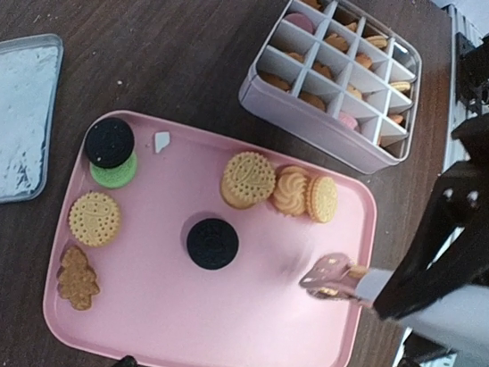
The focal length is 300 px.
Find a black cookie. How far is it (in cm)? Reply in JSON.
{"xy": [211, 240], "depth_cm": 26.0}
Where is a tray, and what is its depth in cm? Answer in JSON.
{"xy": [239, 321], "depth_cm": 27.1}
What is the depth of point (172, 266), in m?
0.258
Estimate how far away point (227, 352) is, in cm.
26.5
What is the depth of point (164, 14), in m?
0.279
